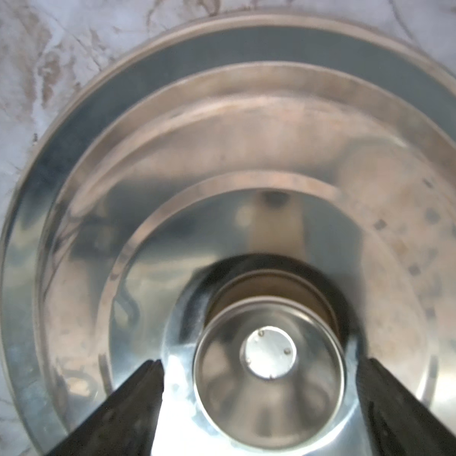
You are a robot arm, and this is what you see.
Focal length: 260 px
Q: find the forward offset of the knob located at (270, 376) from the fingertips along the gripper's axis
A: 0.7 cm ahead.
